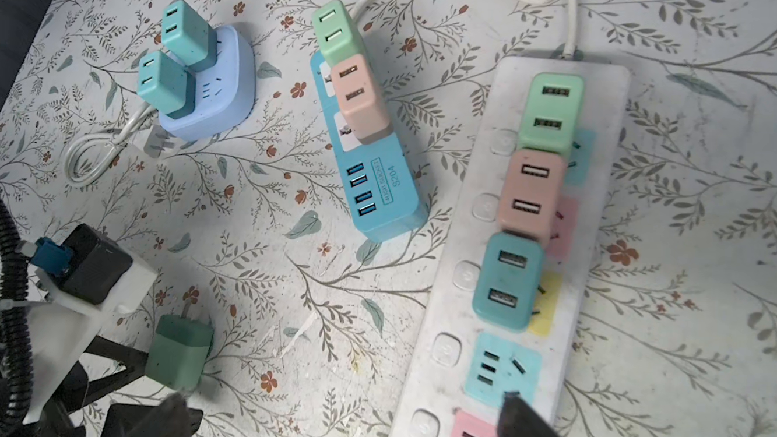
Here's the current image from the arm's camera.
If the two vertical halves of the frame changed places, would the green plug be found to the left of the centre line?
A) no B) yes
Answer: A
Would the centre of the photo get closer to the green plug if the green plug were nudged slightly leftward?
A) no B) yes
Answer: A
